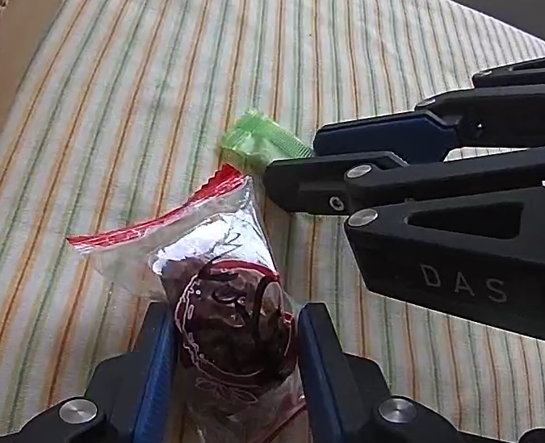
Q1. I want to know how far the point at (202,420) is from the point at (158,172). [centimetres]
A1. The straight-line distance between the point at (202,420) and the point at (158,172) is 8.6 centimeters.

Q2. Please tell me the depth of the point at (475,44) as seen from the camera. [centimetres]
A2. Measured from the camera, the point at (475,44) is 27.8 centimeters away.

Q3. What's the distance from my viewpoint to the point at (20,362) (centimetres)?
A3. The point at (20,362) appears at a camera distance of 12.1 centimeters.

